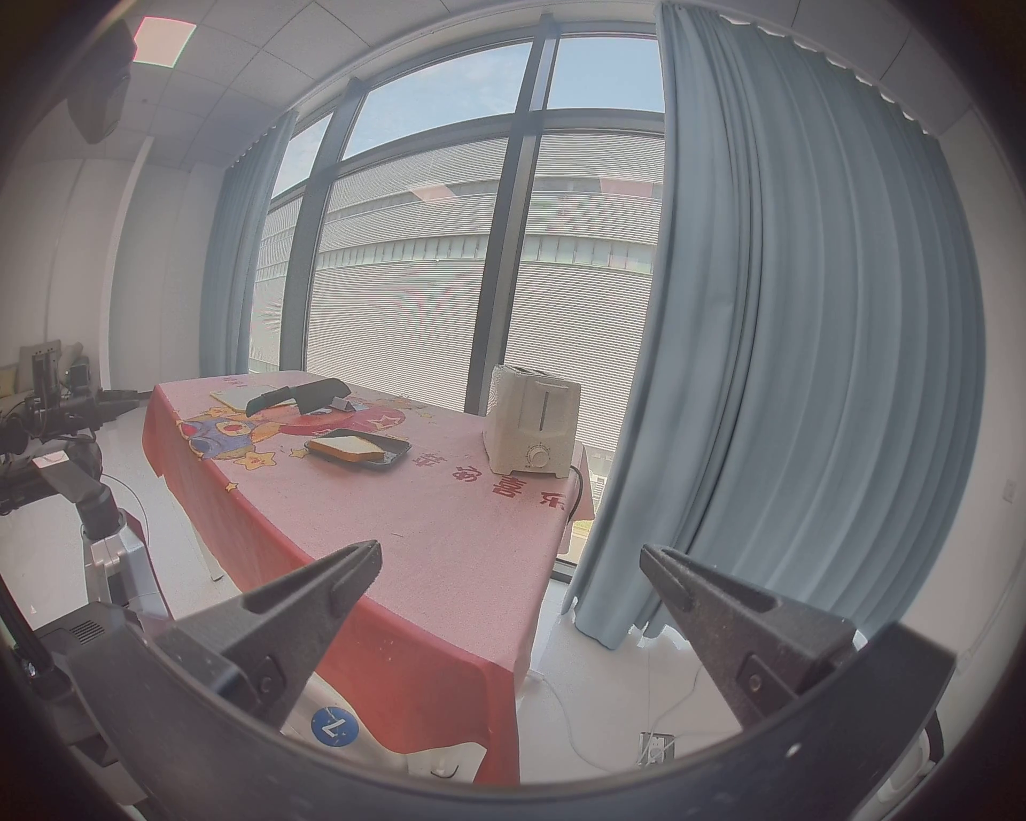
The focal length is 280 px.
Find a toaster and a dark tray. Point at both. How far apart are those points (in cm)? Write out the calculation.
Toaster: pixel (532, 406), depth ~ 41.7 cm
Dark tray: pixel (393, 449), depth ~ 43.4 cm
Gap in the image plane ~ 23.7 cm
Depth gap = 43.4 - 41.7 = 1.7 cm
Distance = sqrt(gap in the image plane**2 + depth gap**2) = sqrt(23.7**2 + 1.7**2) = 23.8 cm
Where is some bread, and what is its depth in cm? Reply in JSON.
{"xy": [350, 449], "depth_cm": 35.5}
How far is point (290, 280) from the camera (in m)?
1.378
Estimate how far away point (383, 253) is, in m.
1.214
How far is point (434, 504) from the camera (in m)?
0.315
